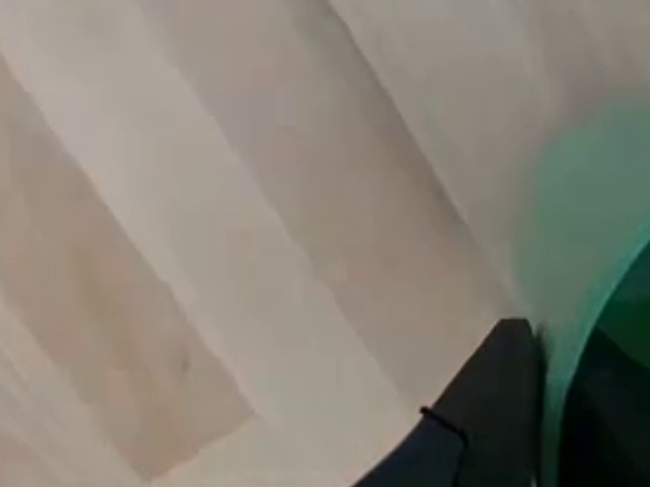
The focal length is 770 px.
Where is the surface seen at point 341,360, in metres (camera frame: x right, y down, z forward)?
(0.007, 0.041, 0.271)

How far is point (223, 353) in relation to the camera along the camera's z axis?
275 mm

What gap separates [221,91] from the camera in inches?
10.08

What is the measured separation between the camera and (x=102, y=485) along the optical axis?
291mm

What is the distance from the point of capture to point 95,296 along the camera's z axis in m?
0.276

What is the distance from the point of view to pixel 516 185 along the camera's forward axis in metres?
0.205

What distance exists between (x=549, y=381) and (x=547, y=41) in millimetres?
136

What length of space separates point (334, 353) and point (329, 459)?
0.040 meters

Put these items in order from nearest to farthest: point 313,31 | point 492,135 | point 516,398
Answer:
1. point 516,398
2. point 492,135
3. point 313,31

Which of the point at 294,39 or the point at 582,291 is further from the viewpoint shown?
the point at 294,39

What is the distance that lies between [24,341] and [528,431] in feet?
0.802

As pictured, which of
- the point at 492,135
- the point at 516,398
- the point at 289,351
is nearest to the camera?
the point at 516,398

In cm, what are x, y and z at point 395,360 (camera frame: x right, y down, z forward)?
(2.6, 4.1, 26.8)

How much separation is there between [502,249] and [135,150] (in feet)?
0.417

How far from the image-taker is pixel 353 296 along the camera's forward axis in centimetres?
26.5

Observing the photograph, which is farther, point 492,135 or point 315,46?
point 315,46

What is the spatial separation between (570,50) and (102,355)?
0.613ft

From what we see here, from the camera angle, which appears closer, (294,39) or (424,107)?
(424,107)

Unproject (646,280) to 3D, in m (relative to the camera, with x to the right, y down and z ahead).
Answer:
(0.079, 0.009, 0.178)

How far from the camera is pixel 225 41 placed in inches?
9.94

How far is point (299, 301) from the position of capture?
26.8 cm

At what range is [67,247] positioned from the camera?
0.274 metres

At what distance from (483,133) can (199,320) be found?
0.123 metres
